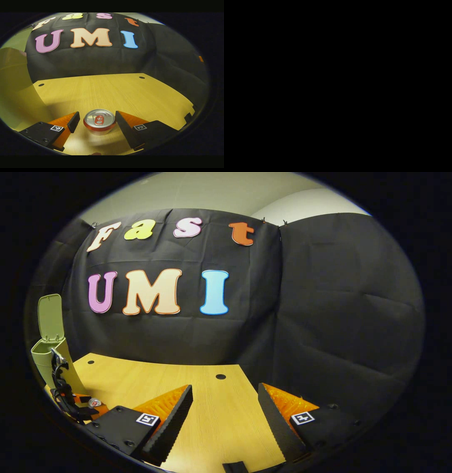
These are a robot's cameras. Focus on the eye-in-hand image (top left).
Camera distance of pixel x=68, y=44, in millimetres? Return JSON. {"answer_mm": 459}
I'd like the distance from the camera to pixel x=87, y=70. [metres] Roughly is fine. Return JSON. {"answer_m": 0.68}
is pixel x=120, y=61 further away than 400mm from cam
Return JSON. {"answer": true}
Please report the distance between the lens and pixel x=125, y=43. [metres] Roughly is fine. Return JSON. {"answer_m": 0.64}
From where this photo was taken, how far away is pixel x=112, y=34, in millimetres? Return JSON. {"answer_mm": 550}
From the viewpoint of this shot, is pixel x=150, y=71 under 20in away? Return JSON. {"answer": false}
